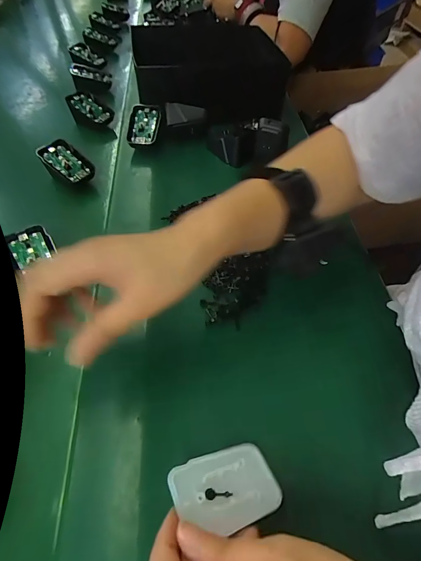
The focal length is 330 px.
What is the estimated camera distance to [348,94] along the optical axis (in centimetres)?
89.9

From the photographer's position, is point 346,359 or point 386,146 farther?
point 346,359

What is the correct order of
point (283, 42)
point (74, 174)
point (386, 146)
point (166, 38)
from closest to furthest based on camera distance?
point (386, 146) → point (74, 174) → point (166, 38) → point (283, 42)

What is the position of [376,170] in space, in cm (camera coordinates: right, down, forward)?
(13.6, -9.0, 26.8)

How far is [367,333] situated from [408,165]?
146 millimetres

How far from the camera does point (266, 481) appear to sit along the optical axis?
219 mm

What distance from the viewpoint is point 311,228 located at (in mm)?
283

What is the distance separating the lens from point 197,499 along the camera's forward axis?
0.656ft

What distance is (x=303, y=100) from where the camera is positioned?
86.8 centimetres

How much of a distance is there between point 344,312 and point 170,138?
0.340m

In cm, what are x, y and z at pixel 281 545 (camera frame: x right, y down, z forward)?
(3.5, 13.0, 16.0)

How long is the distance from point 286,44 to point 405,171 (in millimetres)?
557

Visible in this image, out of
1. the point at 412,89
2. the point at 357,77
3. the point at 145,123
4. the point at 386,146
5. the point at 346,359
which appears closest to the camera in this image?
the point at 412,89

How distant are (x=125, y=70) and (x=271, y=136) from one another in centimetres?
39.7

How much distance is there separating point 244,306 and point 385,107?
0.653 ft

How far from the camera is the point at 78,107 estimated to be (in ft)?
1.623

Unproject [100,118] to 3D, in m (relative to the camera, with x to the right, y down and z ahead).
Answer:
(-0.167, -0.246, 0.497)

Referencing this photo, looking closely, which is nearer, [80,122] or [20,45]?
[80,122]

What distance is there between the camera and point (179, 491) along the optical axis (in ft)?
0.662

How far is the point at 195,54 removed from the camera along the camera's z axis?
60.5 centimetres

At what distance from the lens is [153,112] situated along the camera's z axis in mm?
472

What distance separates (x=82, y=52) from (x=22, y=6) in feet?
1.693

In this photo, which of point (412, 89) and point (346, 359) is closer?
point (412, 89)
